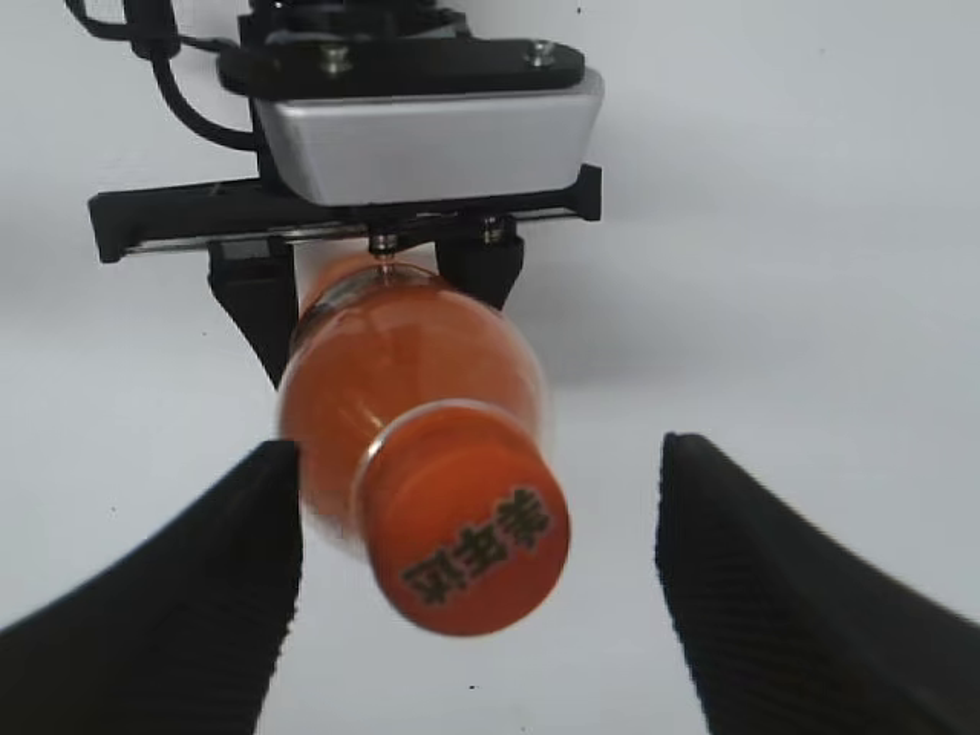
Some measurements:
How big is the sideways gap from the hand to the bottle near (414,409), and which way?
Left by 12 mm.
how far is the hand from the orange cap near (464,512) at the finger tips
15 mm.
